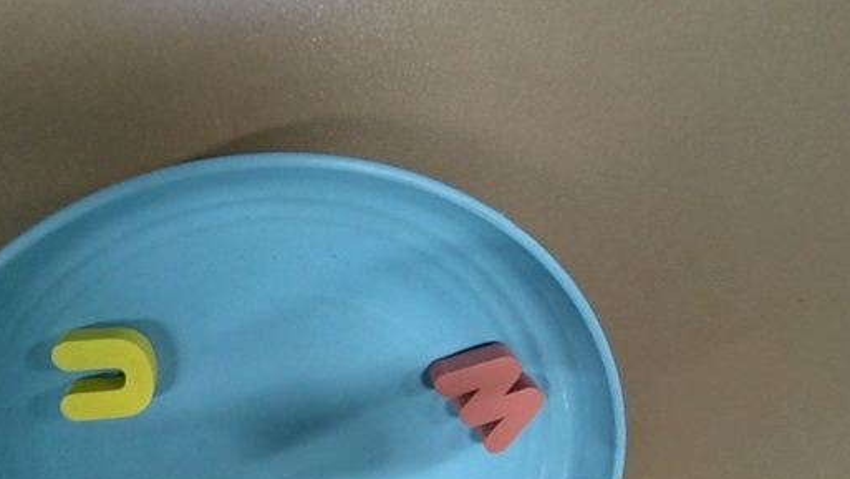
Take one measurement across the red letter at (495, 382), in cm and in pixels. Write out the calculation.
True size ~ 2.4 cm
Edges: (459, 415), (520, 361)
Size in pixels = sqrt((520 - 459)**2 + (415 - 361)**2) = 81 px
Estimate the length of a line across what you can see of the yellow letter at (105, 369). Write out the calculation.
True size ~ 2.4 cm
Edges: (101, 329), (110, 418)
Size in pixels = sqrt((110 - 101)**2 + (418 - 329)**2) = 89 px
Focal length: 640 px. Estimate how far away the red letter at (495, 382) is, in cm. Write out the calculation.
Distance from the camera = focal length * true size / size in pixels = 640 * 2.4 / 81 = 19.0 cm
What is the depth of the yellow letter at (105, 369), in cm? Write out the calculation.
Distance from the camera = focal length * true size / size in pixels = 640 * 2.4 / 89 = 17.3 cm
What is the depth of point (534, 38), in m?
0.167
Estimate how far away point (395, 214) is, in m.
0.166
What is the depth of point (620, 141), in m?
0.181
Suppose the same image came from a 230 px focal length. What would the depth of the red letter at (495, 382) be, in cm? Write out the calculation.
Distance from the camera = focal length * true size / size in pixels = 230 * 2.4 / 81 = 6.8 cm
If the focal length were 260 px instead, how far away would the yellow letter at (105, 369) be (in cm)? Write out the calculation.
Distance from the camera = focal length * true size / size in pixels = 260 * 2.4 / 89 = 7.0 cm
